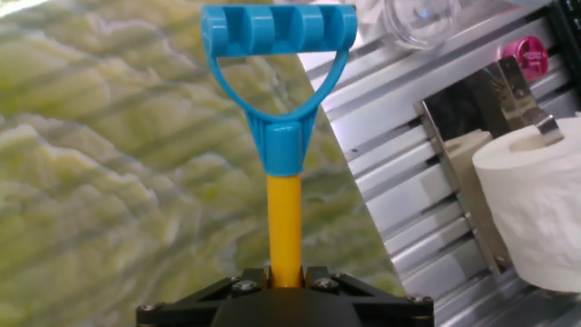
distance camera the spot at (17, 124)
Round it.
The camera's distance to the spot at (17, 124) comes out to 0.29 m.

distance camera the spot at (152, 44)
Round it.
The camera's distance to the spot at (152, 44) comes out to 0.32 m.

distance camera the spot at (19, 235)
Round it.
The camera's distance to the spot at (19, 235) comes out to 0.29 m.

